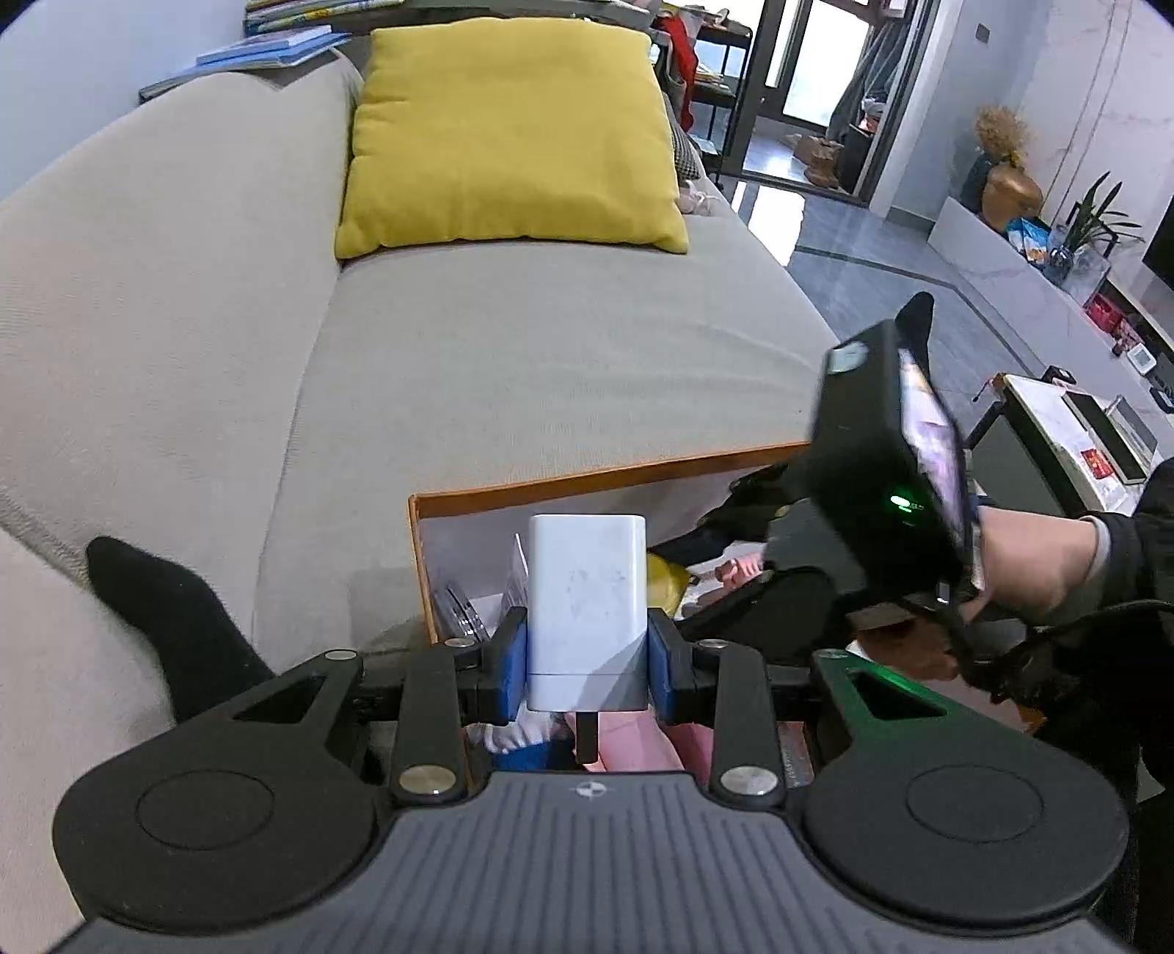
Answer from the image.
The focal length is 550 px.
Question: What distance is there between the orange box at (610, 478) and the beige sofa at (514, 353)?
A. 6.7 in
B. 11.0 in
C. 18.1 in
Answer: B

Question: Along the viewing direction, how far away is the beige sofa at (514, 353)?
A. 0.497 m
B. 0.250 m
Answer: A

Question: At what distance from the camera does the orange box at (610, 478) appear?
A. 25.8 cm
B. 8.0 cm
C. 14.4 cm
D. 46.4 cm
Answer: A

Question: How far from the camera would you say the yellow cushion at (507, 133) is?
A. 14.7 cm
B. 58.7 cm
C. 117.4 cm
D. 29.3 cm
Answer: B

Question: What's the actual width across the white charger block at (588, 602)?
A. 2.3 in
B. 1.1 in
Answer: B

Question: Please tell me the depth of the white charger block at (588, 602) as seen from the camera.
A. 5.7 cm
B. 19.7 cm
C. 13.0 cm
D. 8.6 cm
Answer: C

